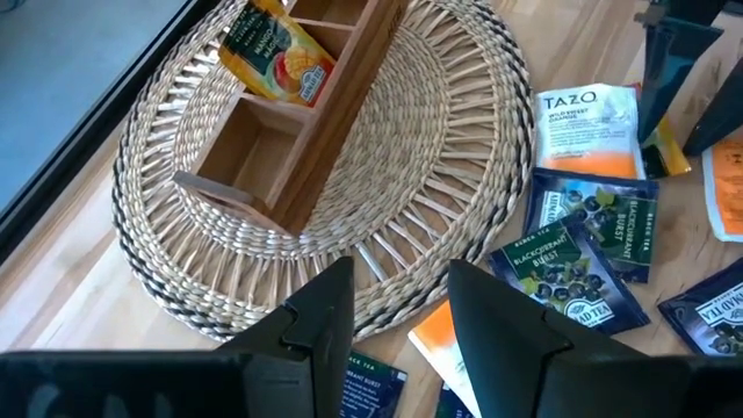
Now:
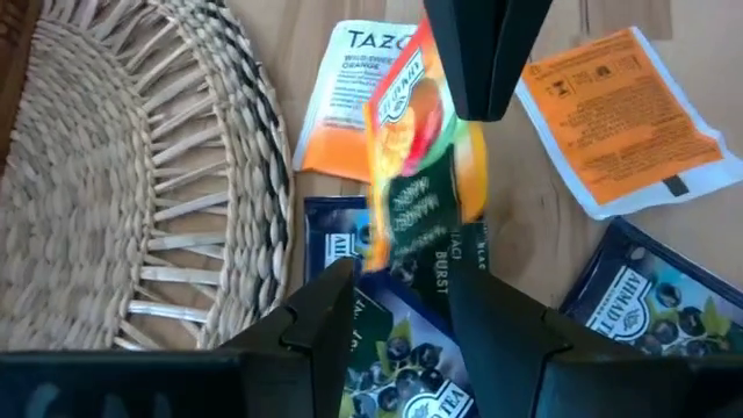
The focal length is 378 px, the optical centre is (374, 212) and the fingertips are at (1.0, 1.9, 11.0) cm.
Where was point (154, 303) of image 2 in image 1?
[429, 199]
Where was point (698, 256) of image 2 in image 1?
out of view
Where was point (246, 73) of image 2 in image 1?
[521, 91]
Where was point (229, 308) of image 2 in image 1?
[473, 216]
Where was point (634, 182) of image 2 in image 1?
out of view
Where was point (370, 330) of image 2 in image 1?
[564, 254]
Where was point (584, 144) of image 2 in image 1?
[735, 198]
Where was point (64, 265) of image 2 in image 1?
[384, 162]
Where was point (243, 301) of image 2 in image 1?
[483, 215]
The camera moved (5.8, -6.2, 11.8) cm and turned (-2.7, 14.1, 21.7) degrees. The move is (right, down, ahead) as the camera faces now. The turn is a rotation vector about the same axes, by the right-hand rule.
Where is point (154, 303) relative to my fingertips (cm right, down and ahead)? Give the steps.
Match in image 1: (429, 199)
Lens distortion: small
With the camera's turn undone = (429, 199) rotated by (2.7, -14.1, -21.7) degrees = (326, 180)
Shift in x = 326 - 154 = 172 px
Pixels from centre = 326 - 374 = -48 px
Depth = (focal length * move right - pixels from centre * move ahead) / shift = (378 * 5.8 - (-48) * 11.8) / 172 = (2192.4 - (-566.4)) / 172 = 2758.8 / 172 = 16.0 cm
Right of the camera = (x - centre x) * depth / focal length = (154 - 374) * 16.0 / 378 = -9.3 cm
Down from the camera = (y - centre y) * depth / focal length = (303 - 212) * 16.0 / 378 = 3.9 cm
Offset = (right, down, depth) - fingertips = (-9.3, 3.9, 16.0) - (1.0, 1.9, 11.0) = (-10.3, 2.0, 5.0) cm
Would the fingertips close on that exact spot? no
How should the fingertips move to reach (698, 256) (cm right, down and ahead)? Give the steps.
Match in image 1: out of view, so can't triangulate
Estimated depth ≈ 14.3 cm
Right of the camera ≈ 12.5 cm
Down from the camera ≈ 1.7 cm
Offset = (right, down, depth) - fingertips = (12.5, 1.7, 14.3) - (1.0, 1.9, 11.0) = (11.5, -0.2, 3.3) cm
Would the fingertips close on that exact spot? no
